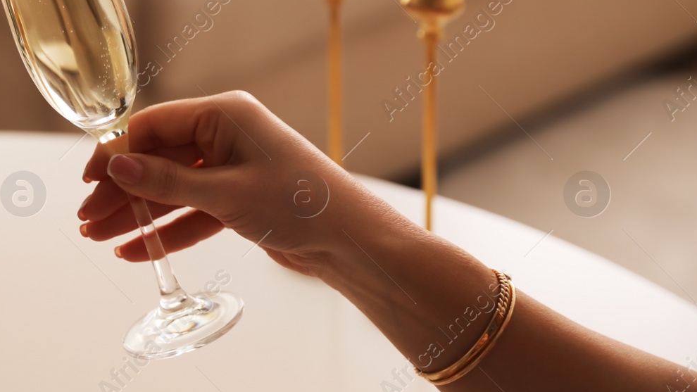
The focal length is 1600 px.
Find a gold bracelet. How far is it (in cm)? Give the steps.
Location: (485, 338)
Endpoints: (440, 386), (515, 286)
Apparent span = sqrt((515 - 440)**2 + (386 - 286)**2) = 125 px
Physical span ~ 6.3 cm
Depth = focal length * physical span / apparent span = 1600 * 6.3 / 125 = 80.6 cm
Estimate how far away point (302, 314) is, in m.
0.90
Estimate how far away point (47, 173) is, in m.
1.05
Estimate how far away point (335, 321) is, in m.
0.89
